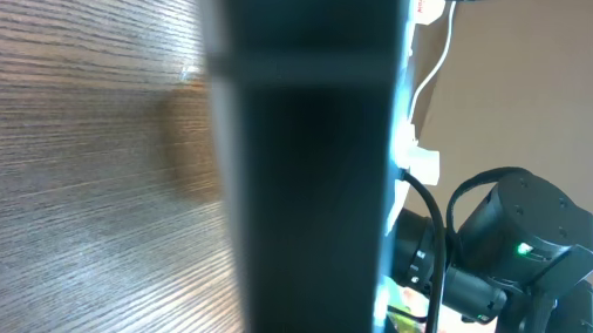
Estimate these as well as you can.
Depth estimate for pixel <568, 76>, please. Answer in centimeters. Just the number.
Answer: 78.5
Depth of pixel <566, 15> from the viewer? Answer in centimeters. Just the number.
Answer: 77.3
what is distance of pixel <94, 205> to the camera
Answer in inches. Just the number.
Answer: 7.6
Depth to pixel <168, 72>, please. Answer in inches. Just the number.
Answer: 8.0
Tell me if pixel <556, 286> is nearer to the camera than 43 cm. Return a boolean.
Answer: true
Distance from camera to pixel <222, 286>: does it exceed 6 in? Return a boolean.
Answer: true
